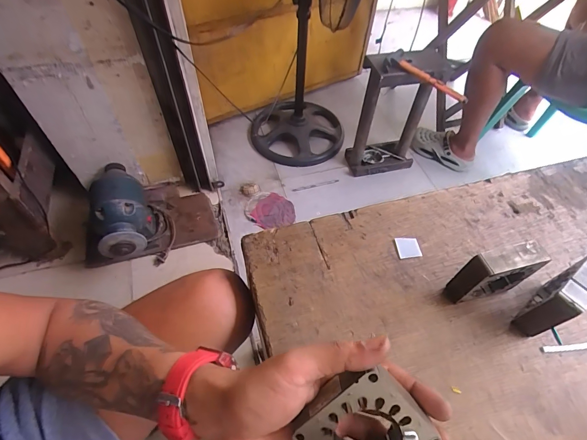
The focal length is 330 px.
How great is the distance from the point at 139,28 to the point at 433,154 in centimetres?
116.5

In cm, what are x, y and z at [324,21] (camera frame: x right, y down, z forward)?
(12.0, -76.1, 125.3)

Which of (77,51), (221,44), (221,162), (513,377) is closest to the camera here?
(513,377)

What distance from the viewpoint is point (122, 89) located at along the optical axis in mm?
846

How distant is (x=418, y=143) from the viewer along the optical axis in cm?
142.9

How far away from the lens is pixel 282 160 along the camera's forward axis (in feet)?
4.798

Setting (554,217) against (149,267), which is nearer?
(554,217)

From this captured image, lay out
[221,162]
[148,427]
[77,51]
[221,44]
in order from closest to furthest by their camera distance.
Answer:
[148,427] < [77,51] < [221,44] < [221,162]

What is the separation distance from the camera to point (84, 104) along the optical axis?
859 millimetres

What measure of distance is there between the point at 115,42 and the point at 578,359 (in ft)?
3.398

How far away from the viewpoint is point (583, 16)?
110.6 cm

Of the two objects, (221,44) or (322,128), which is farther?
(322,128)

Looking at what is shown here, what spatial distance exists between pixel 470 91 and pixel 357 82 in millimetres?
697

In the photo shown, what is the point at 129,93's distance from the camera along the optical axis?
0.858 meters

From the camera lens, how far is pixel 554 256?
0.401 m

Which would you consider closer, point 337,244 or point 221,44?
point 337,244

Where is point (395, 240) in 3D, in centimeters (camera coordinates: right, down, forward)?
(12.7, 2.6, 40.6)

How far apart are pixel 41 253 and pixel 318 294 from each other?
36.59 inches

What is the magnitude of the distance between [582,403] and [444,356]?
0.417 ft

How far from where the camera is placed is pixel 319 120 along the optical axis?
61.36 inches

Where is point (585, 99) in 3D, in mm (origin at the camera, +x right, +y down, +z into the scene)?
(835, -343, 932)

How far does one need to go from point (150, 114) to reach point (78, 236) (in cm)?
46.9

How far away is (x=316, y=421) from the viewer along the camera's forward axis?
21.4 centimetres
